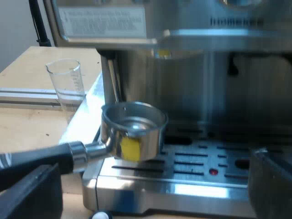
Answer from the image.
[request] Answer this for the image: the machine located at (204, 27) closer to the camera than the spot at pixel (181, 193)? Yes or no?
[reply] Yes.
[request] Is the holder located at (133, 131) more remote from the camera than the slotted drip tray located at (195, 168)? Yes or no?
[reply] No.
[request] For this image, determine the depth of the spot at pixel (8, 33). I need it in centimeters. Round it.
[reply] Roughly 114 centimeters.
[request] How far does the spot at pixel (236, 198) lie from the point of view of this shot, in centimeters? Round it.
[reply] Roughly 32 centimeters.
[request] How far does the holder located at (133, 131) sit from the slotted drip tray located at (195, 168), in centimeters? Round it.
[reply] Roughly 14 centimeters.
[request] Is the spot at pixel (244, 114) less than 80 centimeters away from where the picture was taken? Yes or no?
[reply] Yes.
